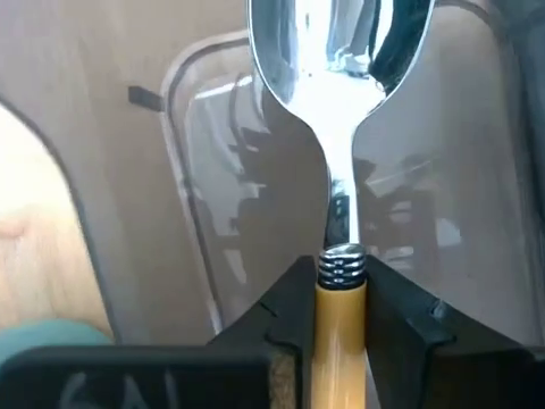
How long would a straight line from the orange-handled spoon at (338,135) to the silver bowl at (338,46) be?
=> 2.3 cm
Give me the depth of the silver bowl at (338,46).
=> 9.3 cm
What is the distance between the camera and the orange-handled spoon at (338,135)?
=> 9.4 cm
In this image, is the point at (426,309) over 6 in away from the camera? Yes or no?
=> No
